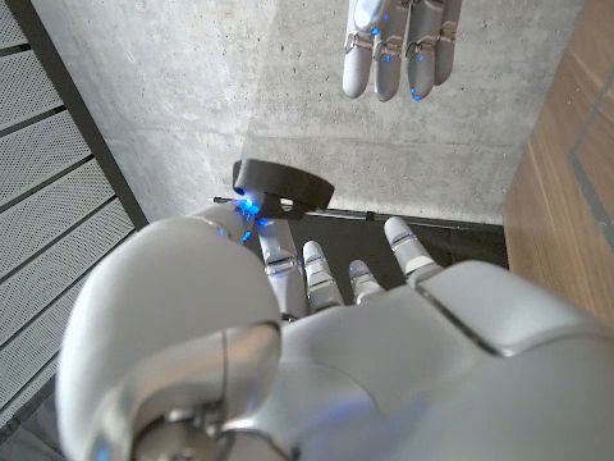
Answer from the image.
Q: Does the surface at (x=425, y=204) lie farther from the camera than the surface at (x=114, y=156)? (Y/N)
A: N
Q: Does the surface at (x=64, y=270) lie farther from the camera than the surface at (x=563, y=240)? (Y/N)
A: Y
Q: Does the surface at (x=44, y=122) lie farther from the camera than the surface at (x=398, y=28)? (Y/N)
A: Y
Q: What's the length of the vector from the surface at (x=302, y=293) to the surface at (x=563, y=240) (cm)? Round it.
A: 50 centimeters
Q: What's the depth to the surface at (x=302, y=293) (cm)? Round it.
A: 13 centimeters
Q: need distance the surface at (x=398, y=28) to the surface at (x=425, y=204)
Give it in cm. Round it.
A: 73 centimeters
